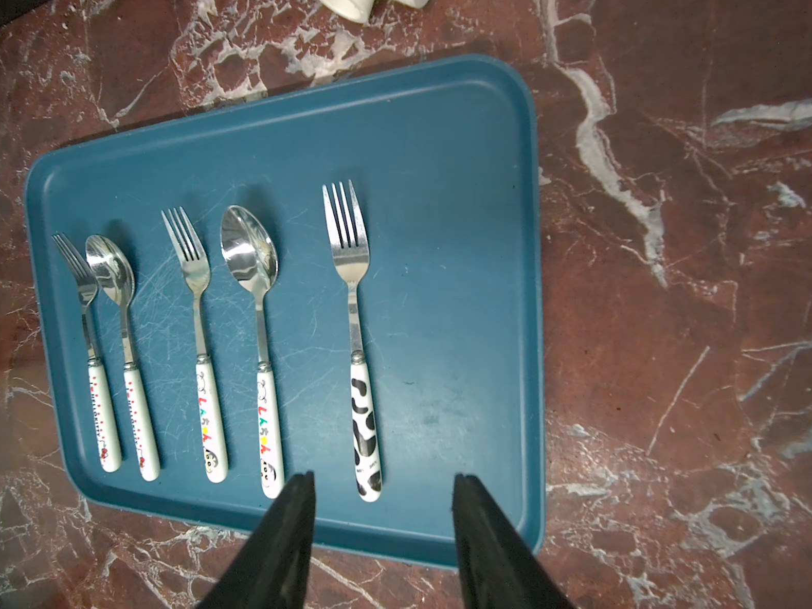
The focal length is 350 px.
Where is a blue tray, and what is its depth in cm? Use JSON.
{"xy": [428, 131], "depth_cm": 19.4}
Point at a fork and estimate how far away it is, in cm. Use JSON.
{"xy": [345, 224], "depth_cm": 21.1}
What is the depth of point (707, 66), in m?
0.160
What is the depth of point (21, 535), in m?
0.350
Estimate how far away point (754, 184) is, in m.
0.160
